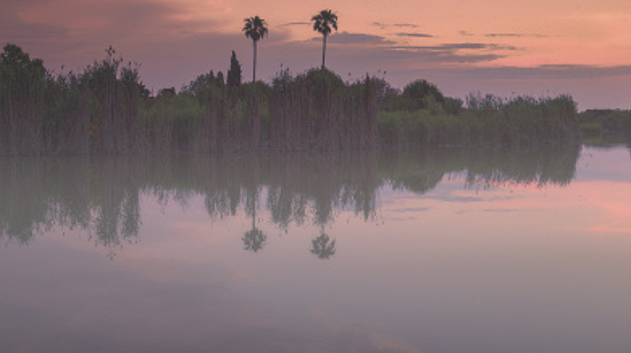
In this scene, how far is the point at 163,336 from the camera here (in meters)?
3.43

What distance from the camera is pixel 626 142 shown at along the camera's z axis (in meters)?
40.1

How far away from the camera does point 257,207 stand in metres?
8.62

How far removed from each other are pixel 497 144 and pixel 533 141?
1690 mm

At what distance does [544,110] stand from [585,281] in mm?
30941

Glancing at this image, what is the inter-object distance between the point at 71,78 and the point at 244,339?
17243mm

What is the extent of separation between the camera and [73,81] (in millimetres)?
18948

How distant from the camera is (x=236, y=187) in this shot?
11.0 m

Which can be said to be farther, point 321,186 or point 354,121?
point 354,121

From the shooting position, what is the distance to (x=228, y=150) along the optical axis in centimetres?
2186

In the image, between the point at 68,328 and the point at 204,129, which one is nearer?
the point at 68,328

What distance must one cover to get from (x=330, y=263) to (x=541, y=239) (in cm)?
251

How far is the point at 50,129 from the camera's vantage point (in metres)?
18.4

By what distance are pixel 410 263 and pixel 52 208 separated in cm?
476

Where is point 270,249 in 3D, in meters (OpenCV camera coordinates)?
(-0.40, 0.63, 5.86)

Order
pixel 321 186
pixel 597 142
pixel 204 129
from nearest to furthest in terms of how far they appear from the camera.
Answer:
pixel 321 186, pixel 204 129, pixel 597 142

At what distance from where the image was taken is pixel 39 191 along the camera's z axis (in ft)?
32.3

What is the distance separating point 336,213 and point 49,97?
13248 mm

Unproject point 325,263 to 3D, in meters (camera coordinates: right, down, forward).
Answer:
(0.06, 0.67, 5.30)

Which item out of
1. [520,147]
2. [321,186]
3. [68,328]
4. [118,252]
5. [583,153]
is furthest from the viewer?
[520,147]

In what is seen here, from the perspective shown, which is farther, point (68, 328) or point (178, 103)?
point (178, 103)

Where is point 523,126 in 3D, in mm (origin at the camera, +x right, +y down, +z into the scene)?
(9970, -2458, 34272)

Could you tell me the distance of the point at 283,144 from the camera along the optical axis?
2286 cm
